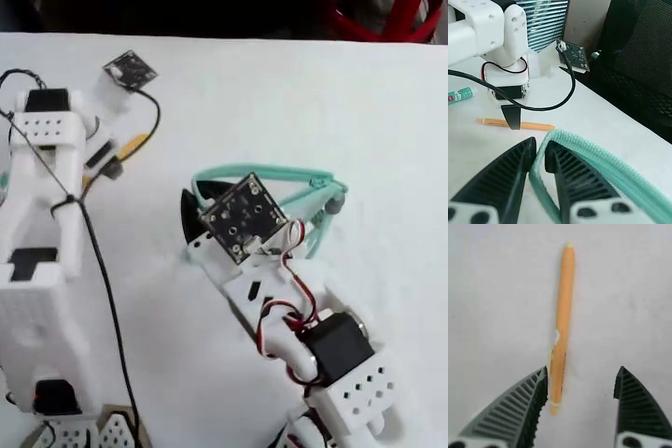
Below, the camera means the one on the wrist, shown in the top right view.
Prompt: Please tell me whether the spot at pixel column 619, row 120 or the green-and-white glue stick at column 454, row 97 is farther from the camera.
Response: The spot at pixel column 619, row 120.

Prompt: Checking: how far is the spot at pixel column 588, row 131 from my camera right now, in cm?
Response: 32.7 cm.

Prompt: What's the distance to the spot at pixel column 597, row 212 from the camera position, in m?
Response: 0.077 m.

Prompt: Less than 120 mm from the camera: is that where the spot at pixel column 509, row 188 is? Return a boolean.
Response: True

